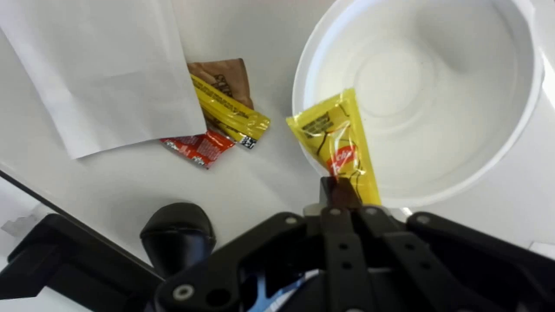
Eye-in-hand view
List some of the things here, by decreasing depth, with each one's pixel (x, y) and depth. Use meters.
- white plastic bowl: [445, 89], 0.245 m
- red condiment packet: [204, 149], 0.244 m
- black plastic object: [178, 236], 0.238 m
- white paper bag: [108, 74], 0.225 m
- brown sugar packet: [230, 76], 0.224 m

